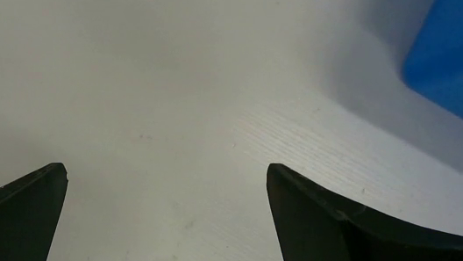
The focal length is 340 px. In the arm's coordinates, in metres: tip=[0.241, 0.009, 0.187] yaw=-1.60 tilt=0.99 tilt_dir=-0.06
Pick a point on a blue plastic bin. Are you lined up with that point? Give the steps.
Blue plastic bin: pixel (432, 70)
Where the gripper would land if lowered straight down: (168, 168)
Offset right in the image ≈ 0.235 m
Offset up in the image ≈ 0.086 m
Image right, in the arm's axes = (cos(yaw), sin(yaw)) = (cos(-1.60), sin(-1.60)) = (-0.029, -1.000)
Image up, in the arm's axes = (-sin(yaw), cos(yaw)) = (1.000, -0.029)
Move = offset right · image right + offset up · image up = 0.235 · (-0.029, -1.000) + 0.086 · (1.000, -0.029) = (0.079, -0.237) m
Goal = tip + move = (0.241, 0.009) + (0.079, -0.237) = (0.320, -0.228) m
Length of the move = √(0.079² + (-0.237)²) = 0.250 m
Lined up (within 0.02 m)? 0.250 ≥ 0.02, so no
